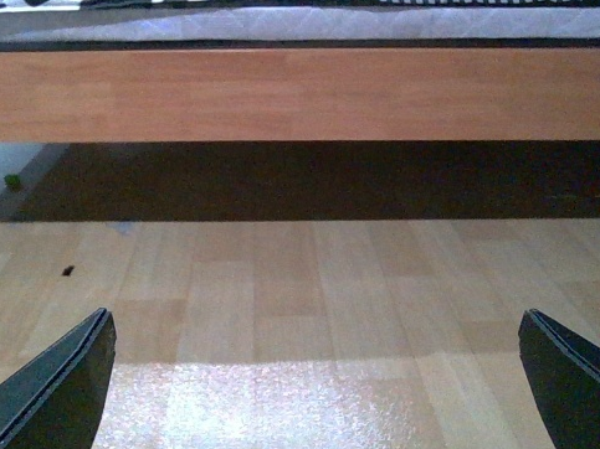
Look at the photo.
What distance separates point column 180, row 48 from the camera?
Roughly 821 mm.
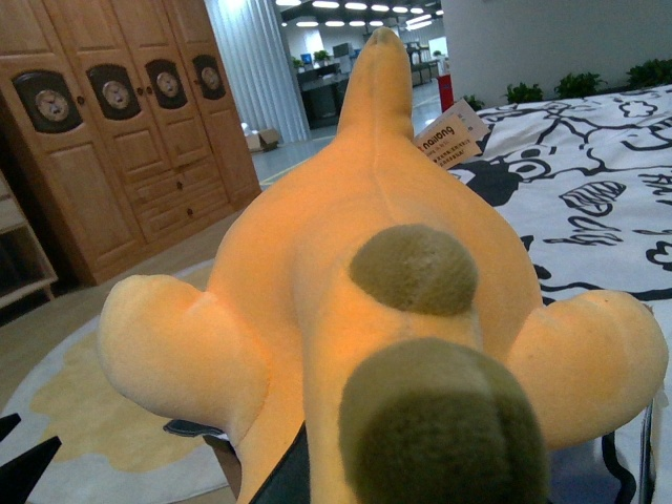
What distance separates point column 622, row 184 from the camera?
Roughly 574 mm.
